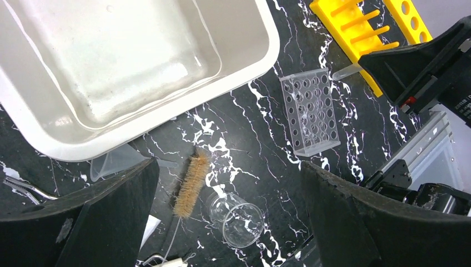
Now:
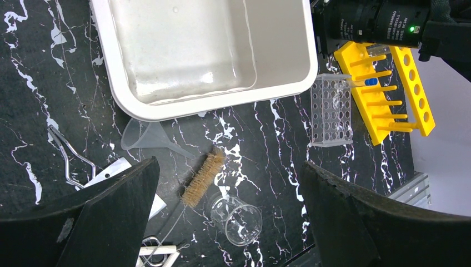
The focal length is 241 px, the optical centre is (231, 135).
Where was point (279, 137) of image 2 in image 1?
[266, 118]
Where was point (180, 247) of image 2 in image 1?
[186, 258]
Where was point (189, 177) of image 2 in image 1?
[177, 186]
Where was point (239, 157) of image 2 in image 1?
[227, 150]
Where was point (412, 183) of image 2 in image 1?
[429, 125]
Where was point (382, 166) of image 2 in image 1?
[391, 116]
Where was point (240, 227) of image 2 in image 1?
[246, 221]
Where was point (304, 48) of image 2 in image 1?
[256, 18]
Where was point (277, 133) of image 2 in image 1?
[264, 113]
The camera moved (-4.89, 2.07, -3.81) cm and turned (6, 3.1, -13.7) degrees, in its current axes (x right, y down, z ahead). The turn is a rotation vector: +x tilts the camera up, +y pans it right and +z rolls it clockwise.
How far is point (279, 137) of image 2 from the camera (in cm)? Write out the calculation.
Match in image 1: (266, 118)
Lens distortion: small
With the camera's turn undone = (266, 118) rotated by (-6, -3.1, 13.7) degrees = (253, 150)
Disparity in x = 253 - 279 = -26 px
Pixels from centre = 253 - 231 = 22 px
Depth = (focal length * move right - pixels from centre * move ahead) / disparity = (241 * (-4.89) - 22 * (-3.81)) / (-26) = (-1178.49 - (-83.82)) / (-26) = -1094.67 / (-26) = 42.1 cm
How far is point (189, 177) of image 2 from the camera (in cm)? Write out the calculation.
Match in image 1: (177, 186)
Lens distortion: small
With the camera's turn undone = (177, 186) rotated by (-6, -3.1, 13.7) degrees = (148, 197)
Disparity in x = 148 - 189 = -41 px
Pixels from centre = 148 - 231 = -83 px
Depth = (focal length * move right - pixels from centre * move ahead) / disparity = (241 * (-4.89) - (-83) * (-3.81)) / (-41) = (-1178.49 - 316.23) / (-41) = -1494.72 / (-41) = 36.5 cm
